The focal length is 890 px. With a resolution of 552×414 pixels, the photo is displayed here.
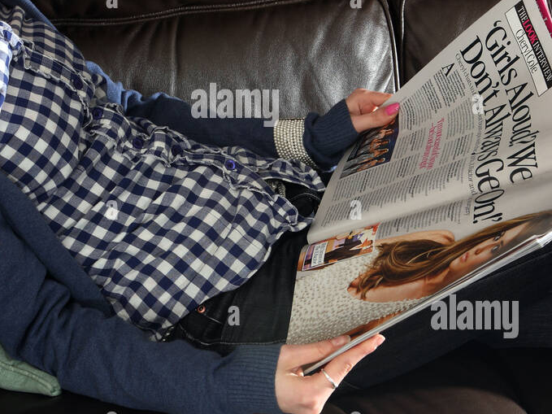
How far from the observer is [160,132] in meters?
1.21

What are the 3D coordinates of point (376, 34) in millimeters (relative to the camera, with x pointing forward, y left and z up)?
(1466, -166, 284)

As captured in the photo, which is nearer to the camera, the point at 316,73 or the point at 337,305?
the point at 337,305

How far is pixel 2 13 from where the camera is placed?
3.91ft

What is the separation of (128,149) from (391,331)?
0.40 m

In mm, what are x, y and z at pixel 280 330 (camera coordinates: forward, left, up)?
(1051, -4, -143)

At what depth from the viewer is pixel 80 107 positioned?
44.9 inches

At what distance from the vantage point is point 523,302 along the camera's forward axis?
3.72 ft

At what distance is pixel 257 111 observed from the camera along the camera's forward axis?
141 cm

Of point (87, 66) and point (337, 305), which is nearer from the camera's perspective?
point (337, 305)

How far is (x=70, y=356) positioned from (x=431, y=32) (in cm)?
83

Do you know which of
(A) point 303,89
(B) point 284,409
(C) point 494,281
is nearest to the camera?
(B) point 284,409

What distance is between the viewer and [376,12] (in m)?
1.48

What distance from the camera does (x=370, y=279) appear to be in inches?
37.1

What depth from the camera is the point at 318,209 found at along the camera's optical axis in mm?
1193

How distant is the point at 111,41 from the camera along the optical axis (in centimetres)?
142

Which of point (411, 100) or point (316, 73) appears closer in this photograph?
point (411, 100)

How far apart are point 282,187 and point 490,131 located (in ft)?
1.11

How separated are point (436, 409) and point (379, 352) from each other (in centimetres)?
9

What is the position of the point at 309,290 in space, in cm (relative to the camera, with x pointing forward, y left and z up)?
(102, -4, -9)

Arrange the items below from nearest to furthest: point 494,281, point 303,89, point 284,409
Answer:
point 284,409 → point 494,281 → point 303,89

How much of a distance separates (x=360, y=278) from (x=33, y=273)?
350mm

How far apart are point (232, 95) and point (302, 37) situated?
0.15 m
